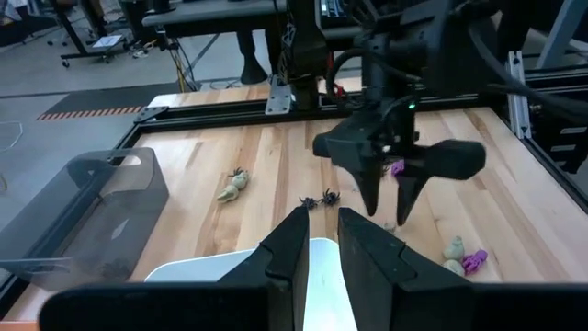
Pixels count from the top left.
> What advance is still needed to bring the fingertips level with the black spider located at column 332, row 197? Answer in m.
0.304
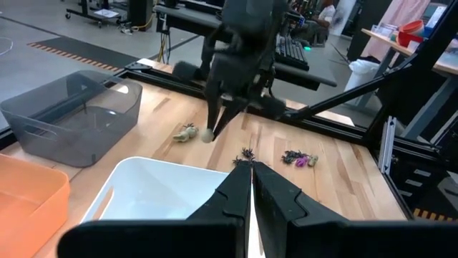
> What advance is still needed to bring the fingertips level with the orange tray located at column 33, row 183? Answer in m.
0.160
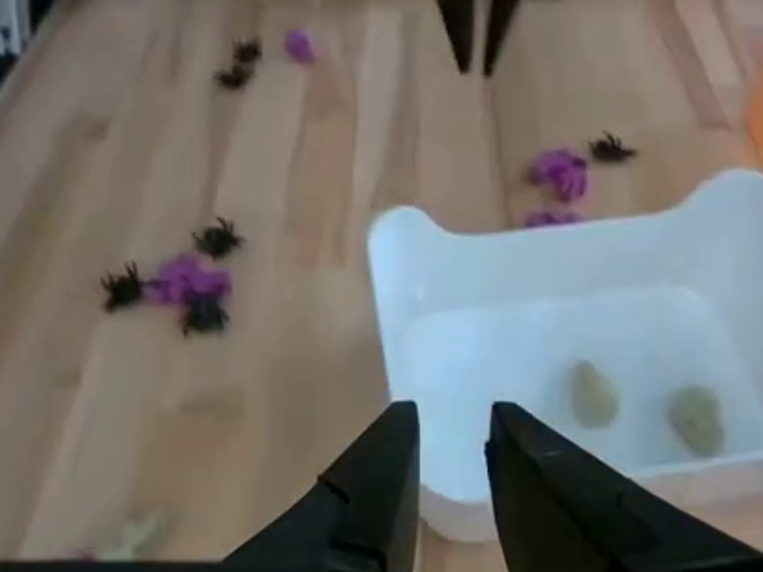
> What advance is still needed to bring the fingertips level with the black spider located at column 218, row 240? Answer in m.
0.266
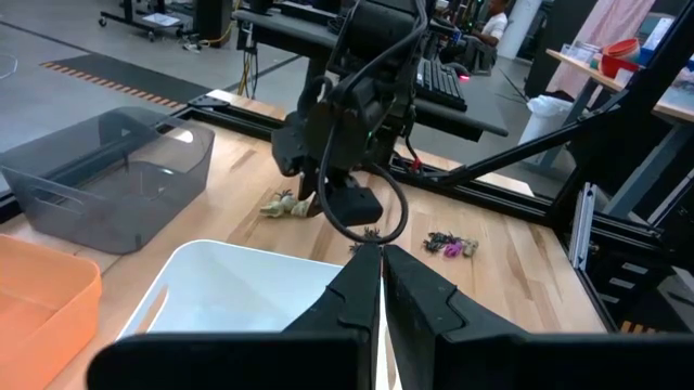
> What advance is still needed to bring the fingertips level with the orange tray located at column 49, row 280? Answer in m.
0.159
